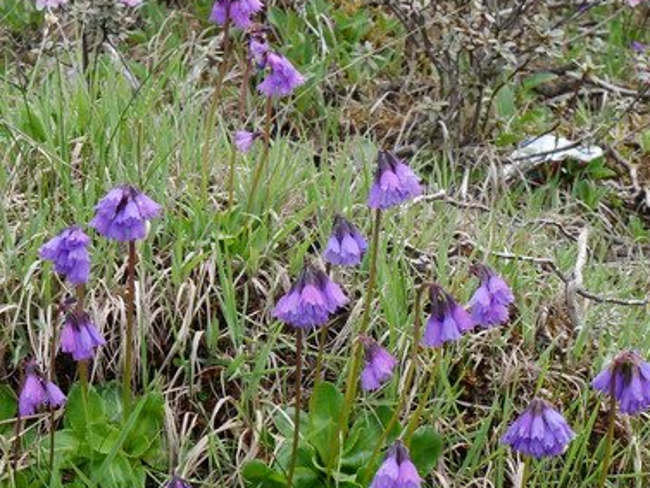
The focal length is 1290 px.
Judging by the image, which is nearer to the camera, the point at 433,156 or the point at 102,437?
the point at 102,437

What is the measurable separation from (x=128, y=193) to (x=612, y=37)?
313cm

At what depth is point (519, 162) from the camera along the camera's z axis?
4335mm

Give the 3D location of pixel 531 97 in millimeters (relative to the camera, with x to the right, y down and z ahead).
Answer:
(761, -538, 4776)

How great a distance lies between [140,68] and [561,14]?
1.87 metres

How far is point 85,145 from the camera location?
11.6 ft

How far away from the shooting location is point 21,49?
15.9 ft

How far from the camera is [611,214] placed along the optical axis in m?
4.41

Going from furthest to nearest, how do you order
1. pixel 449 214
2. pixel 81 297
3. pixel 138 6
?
1. pixel 138 6
2. pixel 449 214
3. pixel 81 297

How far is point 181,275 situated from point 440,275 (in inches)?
26.1

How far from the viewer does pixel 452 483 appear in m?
2.96

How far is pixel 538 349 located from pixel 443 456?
0.42 m

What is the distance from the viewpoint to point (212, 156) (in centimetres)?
353

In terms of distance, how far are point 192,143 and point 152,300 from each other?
1.81 ft

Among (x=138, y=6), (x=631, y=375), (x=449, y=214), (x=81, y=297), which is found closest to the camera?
(x=631, y=375)

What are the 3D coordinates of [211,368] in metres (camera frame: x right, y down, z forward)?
(-0.27, 0.30, 3.10)

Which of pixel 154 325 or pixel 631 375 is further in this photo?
pixel 154 325

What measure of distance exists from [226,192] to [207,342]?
1.73 feet

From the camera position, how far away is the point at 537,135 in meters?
4.55

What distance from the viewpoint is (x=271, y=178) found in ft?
11.2

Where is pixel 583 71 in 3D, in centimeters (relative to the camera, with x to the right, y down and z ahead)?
(84, -56, 424)

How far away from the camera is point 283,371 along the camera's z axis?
3.12m

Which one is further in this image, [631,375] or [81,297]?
[81,297]
